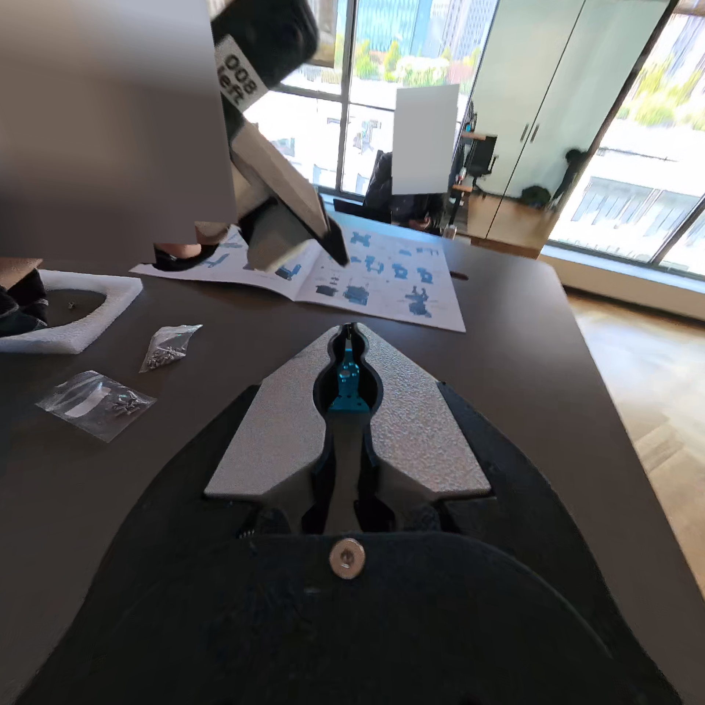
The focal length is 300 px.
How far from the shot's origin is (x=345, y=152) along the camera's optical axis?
3.235 m

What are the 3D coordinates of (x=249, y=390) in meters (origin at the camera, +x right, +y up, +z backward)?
(-0.033, -0.012, -0.094)

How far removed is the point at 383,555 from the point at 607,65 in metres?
3.092

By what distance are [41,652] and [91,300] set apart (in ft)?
0.954

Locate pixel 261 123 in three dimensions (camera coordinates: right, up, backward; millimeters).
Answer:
(-1031, 2598, -3356)

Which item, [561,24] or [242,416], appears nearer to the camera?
[242,416]

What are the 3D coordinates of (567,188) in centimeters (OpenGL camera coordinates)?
(167.0, 127.9, -230.2)

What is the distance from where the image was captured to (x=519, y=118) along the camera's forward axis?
7.101ft

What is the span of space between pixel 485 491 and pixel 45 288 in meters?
0.437

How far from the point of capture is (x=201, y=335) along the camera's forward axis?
290 millimetres

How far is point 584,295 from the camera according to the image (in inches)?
121.20

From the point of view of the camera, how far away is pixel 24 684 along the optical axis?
0.390ft

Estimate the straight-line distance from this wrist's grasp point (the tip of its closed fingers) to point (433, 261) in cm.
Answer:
40.6

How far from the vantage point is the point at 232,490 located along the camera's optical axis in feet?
0.213

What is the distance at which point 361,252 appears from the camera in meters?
0.488

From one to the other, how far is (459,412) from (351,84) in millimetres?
3798

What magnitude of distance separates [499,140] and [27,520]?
302.3cm

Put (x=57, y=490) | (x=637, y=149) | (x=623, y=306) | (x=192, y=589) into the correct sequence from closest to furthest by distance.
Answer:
(x=192, y=589) < (x=57, y=490) < (x=637, y=149) < (x=623, y=306)

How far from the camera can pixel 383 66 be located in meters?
2.711

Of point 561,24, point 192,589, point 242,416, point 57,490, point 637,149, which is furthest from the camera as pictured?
point 637,149

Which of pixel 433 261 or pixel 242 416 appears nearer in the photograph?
pixel 242 416

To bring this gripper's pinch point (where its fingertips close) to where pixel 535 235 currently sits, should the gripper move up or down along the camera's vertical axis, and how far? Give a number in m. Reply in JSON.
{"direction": "up", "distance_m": 0.995}

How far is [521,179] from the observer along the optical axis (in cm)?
237.1

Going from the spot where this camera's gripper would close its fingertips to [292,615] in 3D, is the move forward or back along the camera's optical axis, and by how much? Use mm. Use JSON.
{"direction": "back", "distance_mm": 109}

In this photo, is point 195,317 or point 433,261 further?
point 433,261

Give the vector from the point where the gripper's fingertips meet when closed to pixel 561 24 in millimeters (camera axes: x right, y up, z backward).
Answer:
(1311, 2040, -1696)

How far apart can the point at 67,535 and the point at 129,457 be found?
1.81 inches
